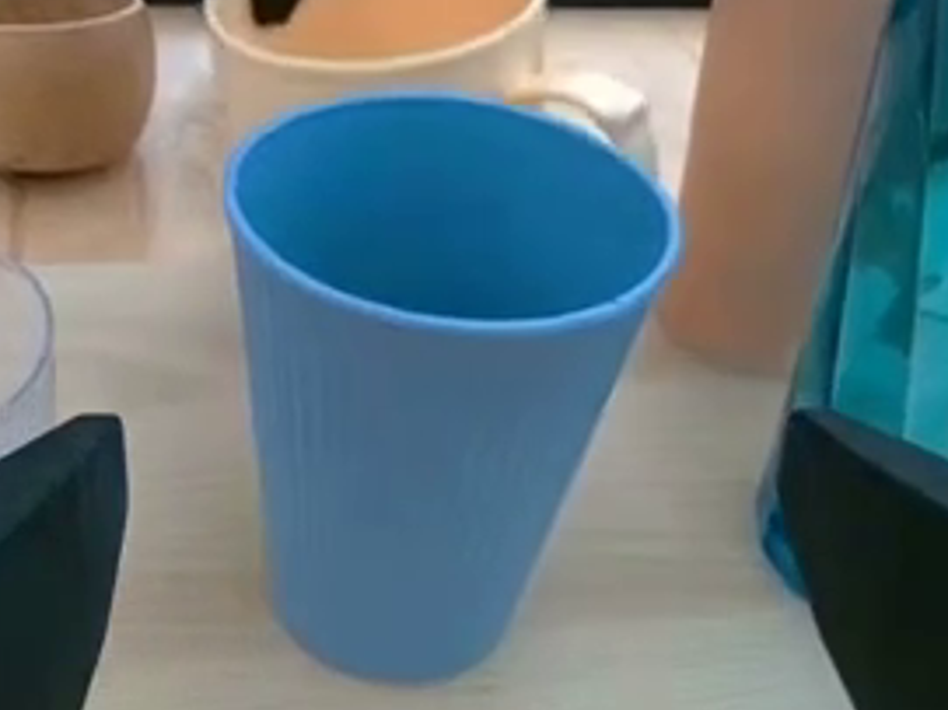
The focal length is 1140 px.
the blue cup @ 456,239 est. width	6.5 cm
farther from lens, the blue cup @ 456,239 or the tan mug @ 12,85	the tan mug
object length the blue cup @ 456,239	12.3 cm
